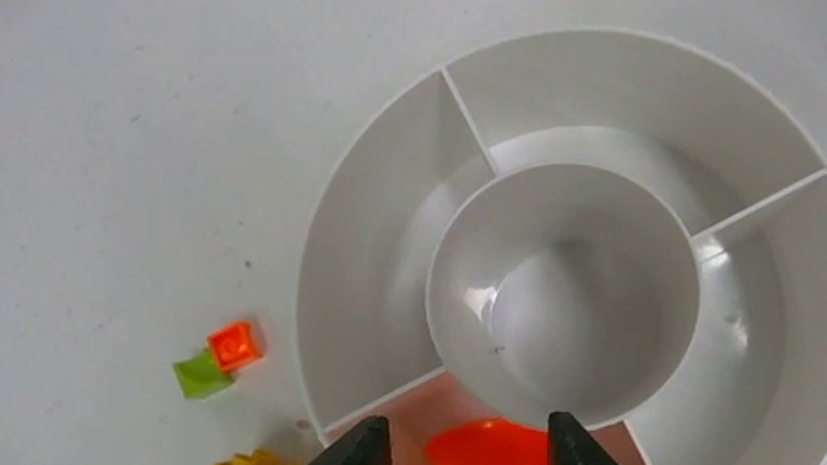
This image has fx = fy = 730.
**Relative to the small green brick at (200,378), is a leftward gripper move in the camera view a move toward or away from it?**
toward

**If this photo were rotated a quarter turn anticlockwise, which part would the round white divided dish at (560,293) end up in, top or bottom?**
top

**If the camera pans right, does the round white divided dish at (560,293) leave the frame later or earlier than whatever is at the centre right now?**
later

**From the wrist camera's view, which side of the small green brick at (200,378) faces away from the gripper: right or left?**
left

